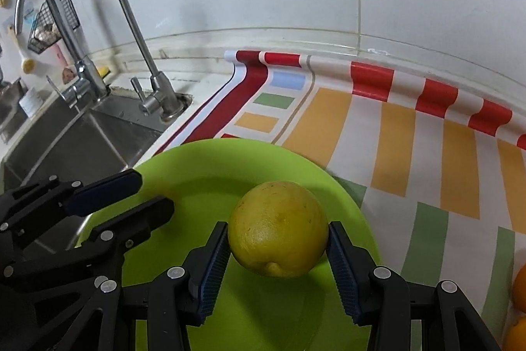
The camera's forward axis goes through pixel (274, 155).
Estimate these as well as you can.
Q: pos of the larger yellow citrus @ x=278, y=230 relative to cam, x right, y down, z forward, in inches
A: (0.0, 1.1, 3.8)
